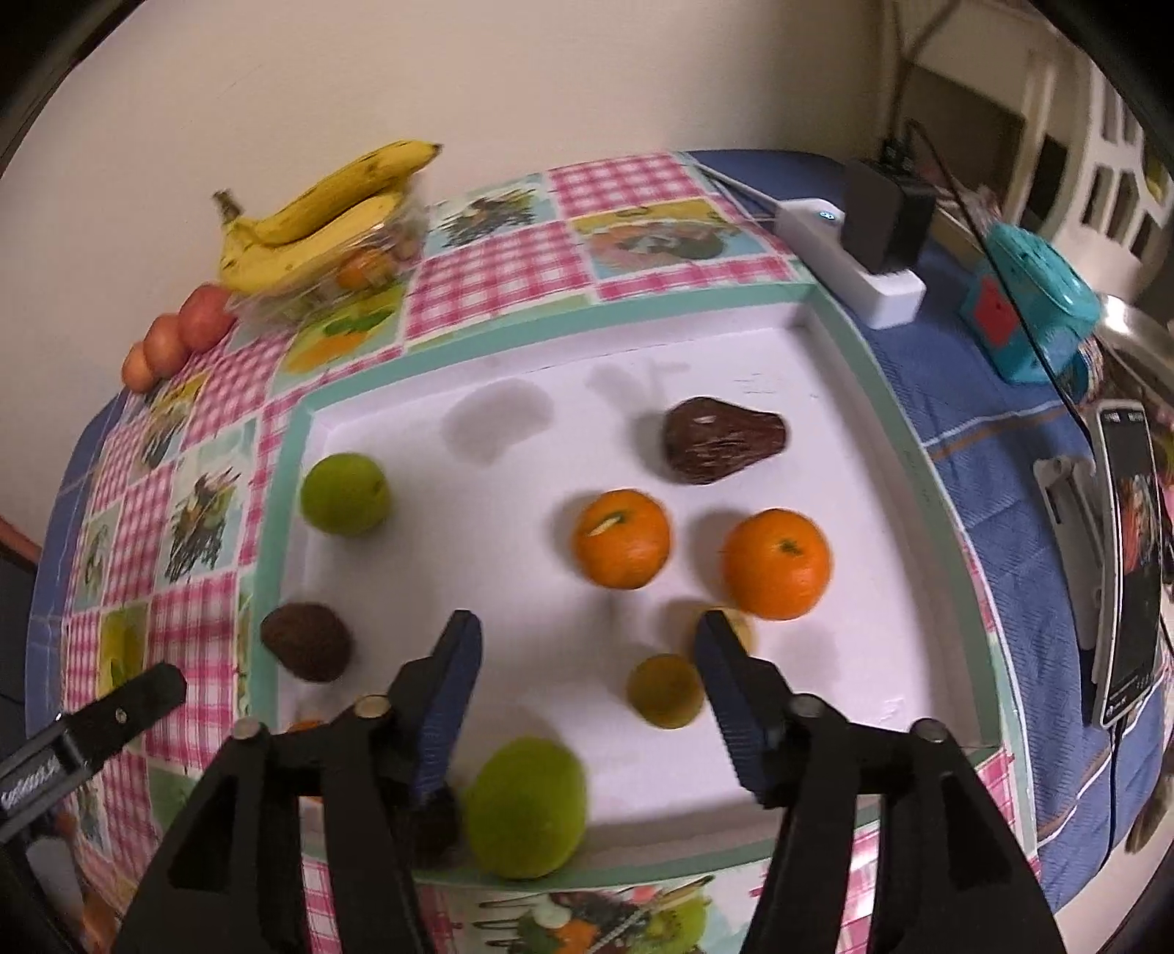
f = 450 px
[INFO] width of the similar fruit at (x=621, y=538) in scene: 3.3 cm
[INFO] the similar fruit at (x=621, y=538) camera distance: 14.8 cm
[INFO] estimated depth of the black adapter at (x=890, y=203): 15.6 cm
